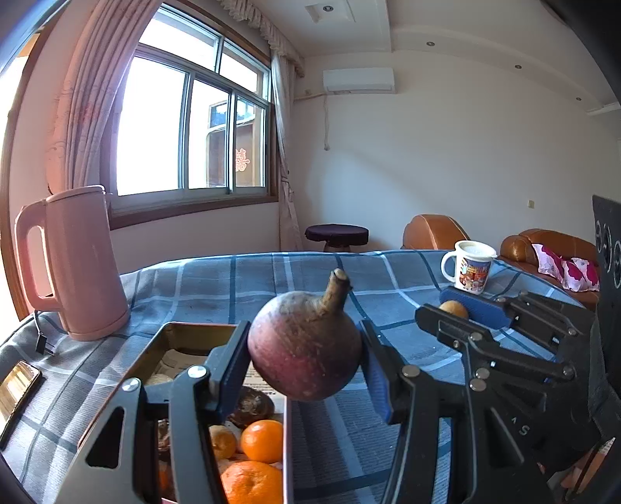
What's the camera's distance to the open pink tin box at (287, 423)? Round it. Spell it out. five inches
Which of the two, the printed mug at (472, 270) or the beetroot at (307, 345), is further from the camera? the printed mug
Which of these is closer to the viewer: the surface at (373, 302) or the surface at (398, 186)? the surface at (373, 302)
